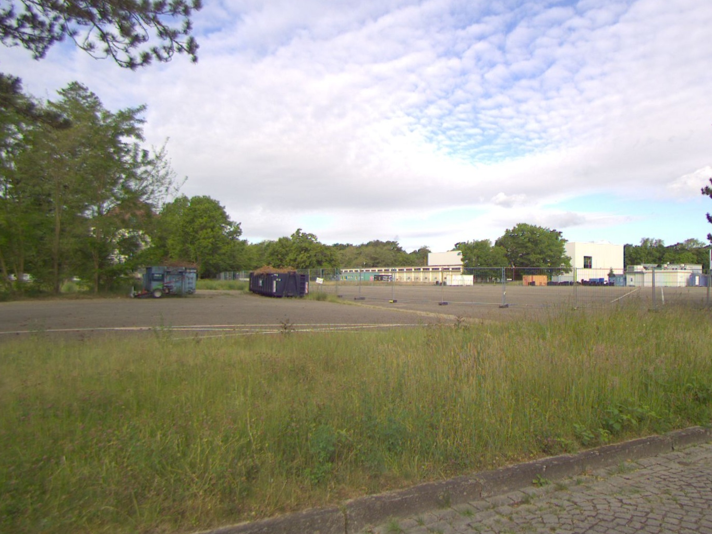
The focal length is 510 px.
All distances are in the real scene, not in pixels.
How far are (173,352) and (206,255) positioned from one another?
7172 cm

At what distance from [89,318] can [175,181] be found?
17373 millimetres

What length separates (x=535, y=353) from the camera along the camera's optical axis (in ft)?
18.9

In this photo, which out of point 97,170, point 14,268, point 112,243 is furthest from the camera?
point 97,170

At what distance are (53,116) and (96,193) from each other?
18021 mm

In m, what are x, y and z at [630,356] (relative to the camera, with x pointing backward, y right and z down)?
(-5.99, 3.38, 1.06)

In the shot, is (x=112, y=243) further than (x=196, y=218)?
No

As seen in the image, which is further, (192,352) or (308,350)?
(192,352)

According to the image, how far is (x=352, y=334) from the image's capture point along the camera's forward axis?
9031 mm

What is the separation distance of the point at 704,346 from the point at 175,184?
27.9m

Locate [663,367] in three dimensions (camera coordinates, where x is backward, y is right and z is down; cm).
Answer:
(-622, 396, 125)

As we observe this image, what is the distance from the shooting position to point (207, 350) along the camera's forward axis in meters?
7.62

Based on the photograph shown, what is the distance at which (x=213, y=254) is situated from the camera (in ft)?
258

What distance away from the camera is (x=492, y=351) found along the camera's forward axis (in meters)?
6.08

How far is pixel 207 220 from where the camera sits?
77808 mm

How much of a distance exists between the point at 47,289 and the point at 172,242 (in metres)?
50.4

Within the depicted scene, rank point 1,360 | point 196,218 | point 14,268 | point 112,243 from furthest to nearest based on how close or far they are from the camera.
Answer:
point 196,218 → point 14,268 → point 112,243 → point 1,360

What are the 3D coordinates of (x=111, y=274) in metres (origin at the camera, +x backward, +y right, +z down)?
(-29.52, -13.15, 0.38)

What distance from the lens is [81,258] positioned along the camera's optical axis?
31.4m

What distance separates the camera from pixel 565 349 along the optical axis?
6236 mm

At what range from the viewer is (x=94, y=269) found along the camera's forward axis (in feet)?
93.0

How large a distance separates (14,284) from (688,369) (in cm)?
2755

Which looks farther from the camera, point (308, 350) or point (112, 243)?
point (112, 243)
